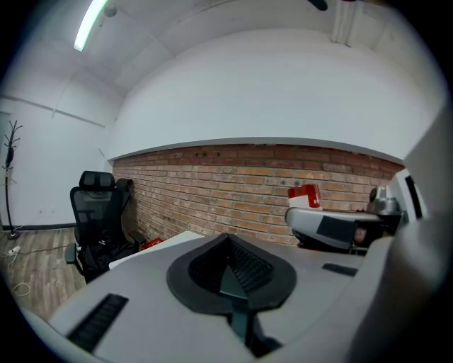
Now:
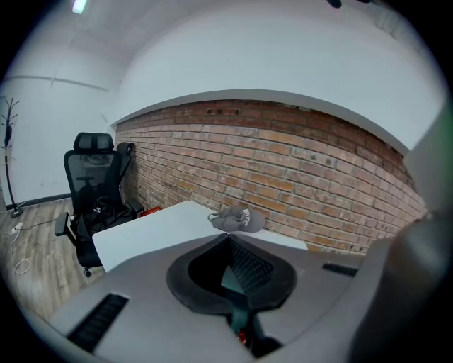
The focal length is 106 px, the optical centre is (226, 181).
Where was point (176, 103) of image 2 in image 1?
[169, 148]
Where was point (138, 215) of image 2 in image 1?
[140, 247]
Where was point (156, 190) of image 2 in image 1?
[156, 223]
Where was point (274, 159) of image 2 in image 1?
[252, 189]
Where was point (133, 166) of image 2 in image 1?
[132, 201]
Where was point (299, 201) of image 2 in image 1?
[278, 220]
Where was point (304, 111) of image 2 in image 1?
[270, 146]
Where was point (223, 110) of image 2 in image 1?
[207, 153]
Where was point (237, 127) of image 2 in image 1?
[220, 167]
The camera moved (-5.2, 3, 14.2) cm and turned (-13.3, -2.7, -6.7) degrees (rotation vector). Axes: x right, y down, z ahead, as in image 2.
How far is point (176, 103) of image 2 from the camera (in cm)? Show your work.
Same point in image 1: (169, 148)
Lens distortion: too large to triangulate
Estimated depth ≈ 65.2 cm
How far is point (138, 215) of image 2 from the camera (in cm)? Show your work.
Same point in image 1: (140, 247)
Lens distortion: too large to triangulate
Estimated depth ≈ 81.5 cm
